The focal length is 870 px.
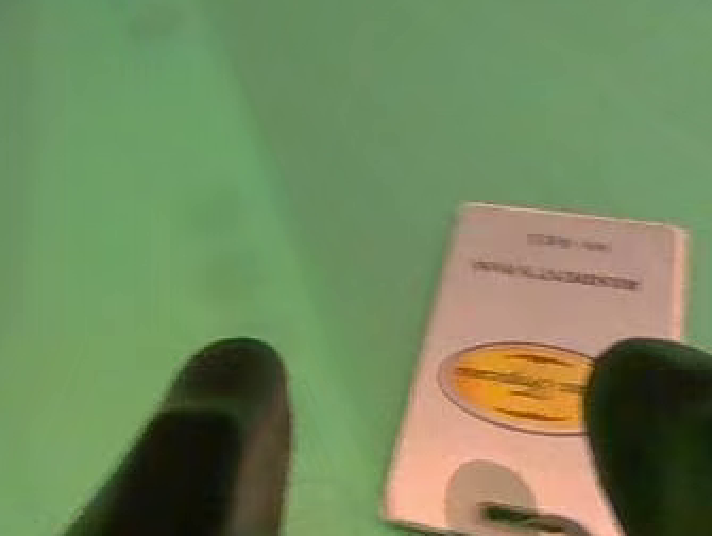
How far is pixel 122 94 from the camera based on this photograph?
0.856 feet

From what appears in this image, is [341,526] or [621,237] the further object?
[621,237]

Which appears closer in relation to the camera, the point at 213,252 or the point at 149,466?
the point at 149,466

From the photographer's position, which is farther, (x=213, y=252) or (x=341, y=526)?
(x=213, y=252)

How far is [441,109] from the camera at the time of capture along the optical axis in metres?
0.235

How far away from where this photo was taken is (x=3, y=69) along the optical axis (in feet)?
0.913

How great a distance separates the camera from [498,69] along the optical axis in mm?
242

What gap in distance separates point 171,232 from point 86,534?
0.524 feet

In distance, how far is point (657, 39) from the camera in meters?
0.240

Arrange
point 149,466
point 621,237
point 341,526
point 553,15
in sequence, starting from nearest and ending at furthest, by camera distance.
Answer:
point 149,466, point 341,526, point 621,237, point 553,15

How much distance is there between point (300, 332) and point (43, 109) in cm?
12.2

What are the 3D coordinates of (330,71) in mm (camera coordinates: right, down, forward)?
(-7, -56, 252)

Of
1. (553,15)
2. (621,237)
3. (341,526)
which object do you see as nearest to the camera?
(341,526)

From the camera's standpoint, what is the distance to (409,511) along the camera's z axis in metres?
0.161

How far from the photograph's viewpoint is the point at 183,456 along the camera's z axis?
0.240ft

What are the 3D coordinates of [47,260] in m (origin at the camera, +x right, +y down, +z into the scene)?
(-0.078, -0.002, 0.223)

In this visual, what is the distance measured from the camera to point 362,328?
19.3 centimetres

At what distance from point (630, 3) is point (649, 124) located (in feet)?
0.168

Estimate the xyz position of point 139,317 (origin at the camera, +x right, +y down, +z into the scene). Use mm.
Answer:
(-51, 12, 206)

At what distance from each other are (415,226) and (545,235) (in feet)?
0.102

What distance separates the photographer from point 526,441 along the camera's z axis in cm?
16.7

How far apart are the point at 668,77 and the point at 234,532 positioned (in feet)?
0.656

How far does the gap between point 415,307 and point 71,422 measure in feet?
0.263
